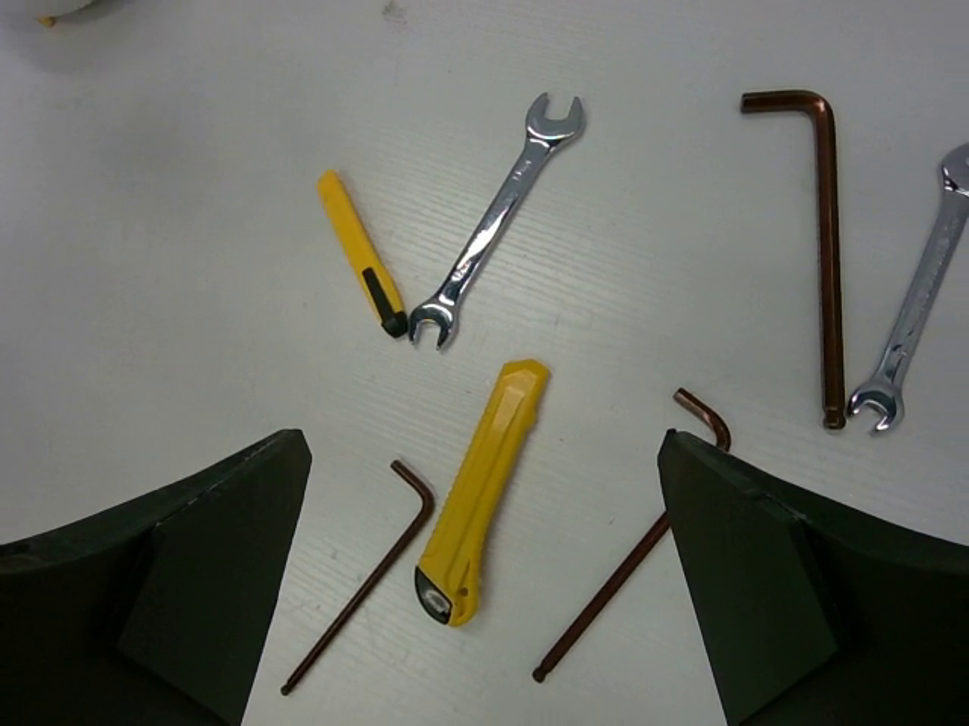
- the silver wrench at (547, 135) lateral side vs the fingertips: Right.
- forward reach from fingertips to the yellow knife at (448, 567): 2.4 cm.
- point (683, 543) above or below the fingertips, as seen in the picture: Below.
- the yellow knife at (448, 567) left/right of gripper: Left.
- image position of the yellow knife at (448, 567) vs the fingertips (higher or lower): Lower.
